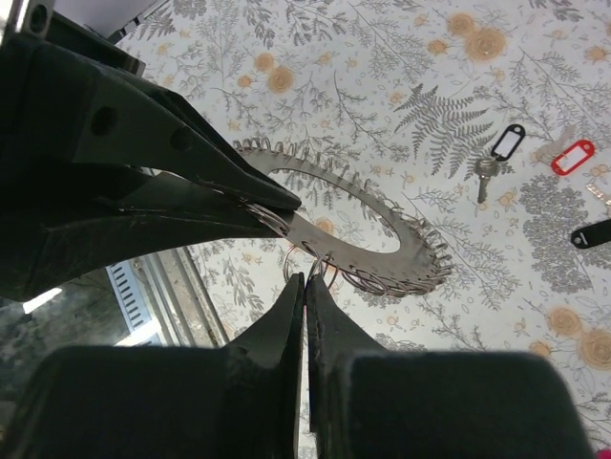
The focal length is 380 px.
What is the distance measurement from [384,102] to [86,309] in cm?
52.3

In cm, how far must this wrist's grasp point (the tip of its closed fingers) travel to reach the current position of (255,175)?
5.0

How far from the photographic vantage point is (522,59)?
0.437 metres

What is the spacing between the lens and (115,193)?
0.125m

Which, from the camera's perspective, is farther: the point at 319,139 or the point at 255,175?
the point at 319,139

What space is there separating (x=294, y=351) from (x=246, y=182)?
3.47 inches

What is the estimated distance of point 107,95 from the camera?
83 mm

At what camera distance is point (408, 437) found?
3.0 centimetres

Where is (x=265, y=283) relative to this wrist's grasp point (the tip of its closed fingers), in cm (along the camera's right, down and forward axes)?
(-5.5, 4.6, 33.7)

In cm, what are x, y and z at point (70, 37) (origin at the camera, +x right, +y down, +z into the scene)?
(-7.2, -5.9, 11.2)

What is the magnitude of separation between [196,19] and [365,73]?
0.962 feet

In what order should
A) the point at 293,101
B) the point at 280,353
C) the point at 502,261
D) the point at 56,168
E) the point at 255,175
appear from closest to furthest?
1. the point at 280,353
2. the point at 56,168
3. the point at 255,175
4. the point at 502,261
5. the point at 293,101

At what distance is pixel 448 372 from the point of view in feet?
0.108

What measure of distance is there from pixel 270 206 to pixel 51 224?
0.310 ft

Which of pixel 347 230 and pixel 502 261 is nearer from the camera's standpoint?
pixel 502 261

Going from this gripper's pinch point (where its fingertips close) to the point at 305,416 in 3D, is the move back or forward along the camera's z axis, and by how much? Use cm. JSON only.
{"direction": "back", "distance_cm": 7.1}

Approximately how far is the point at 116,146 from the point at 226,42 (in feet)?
1.765

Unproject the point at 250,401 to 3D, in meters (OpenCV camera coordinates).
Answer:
(-0.006, 0.017, 0.038)

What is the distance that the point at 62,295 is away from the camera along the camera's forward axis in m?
0.576

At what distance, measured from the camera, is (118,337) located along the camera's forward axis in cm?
53.7

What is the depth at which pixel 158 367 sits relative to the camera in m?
0.033

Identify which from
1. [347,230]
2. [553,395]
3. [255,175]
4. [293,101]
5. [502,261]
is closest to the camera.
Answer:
[553,395]

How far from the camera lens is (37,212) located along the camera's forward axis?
89 mm

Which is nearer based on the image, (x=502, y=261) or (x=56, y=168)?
(x=56, y=168)

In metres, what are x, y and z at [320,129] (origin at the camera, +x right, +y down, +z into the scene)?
(0.015, -0.138, 0.495)

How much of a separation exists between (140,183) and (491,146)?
0.410m

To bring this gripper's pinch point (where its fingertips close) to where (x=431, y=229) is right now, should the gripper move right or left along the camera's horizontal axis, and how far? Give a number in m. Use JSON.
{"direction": "right", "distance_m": 0.145}
